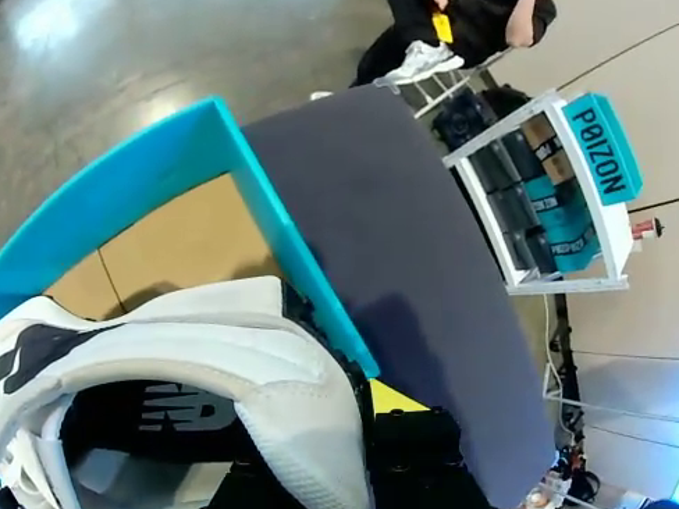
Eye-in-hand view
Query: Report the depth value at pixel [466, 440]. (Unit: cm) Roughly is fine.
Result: Around 40 centimeters
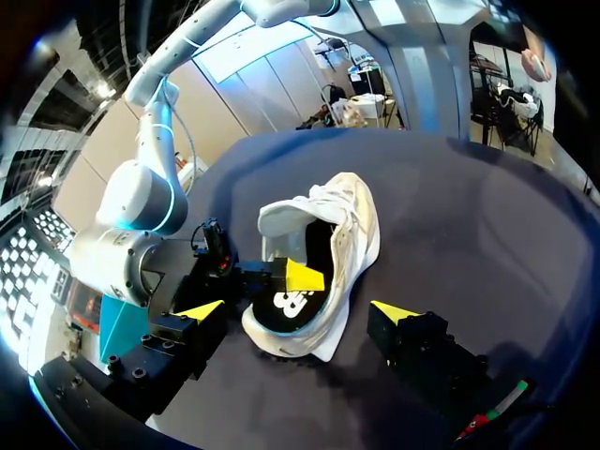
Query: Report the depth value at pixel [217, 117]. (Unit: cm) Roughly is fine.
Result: Around 175 centimeters
